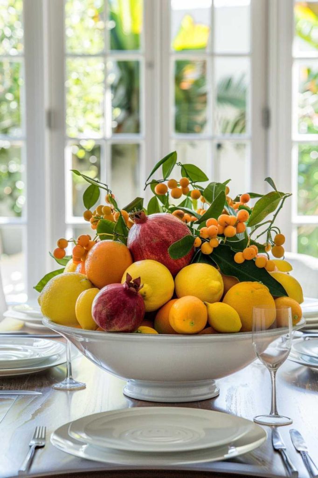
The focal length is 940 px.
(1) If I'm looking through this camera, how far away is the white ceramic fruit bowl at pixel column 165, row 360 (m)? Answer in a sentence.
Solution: In camera coordinates, the white ceramic fruit bowl at pixel column 165, row 360 has a depth of 1.46 metres.
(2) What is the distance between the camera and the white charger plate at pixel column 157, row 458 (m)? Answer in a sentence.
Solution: The white charger plate at pixel column 157, row 458 appears at a camera distance of 1.28 metres.
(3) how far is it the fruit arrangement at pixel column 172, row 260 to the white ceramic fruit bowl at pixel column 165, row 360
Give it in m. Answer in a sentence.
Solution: The vector from the fruit arrangement at pixel column 172, row 260 to the white ceramic fruit bowl at pixel column 165, row 360 has a length of 0.18 metres.
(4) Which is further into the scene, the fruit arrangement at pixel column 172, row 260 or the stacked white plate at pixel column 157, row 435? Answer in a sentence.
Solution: Depth comparison of the fruit arrangement at pixel column 172, row 260 and the stacked white plate at pixel column 157, row 435: the farther is the fruit arrangement.
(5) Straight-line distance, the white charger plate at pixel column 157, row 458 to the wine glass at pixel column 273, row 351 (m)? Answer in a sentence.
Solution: The segment joining the white charger plate at pixel column 157, row 458 and the wine glass at pixel column 273, row 351 has a length of 0.27 metres.
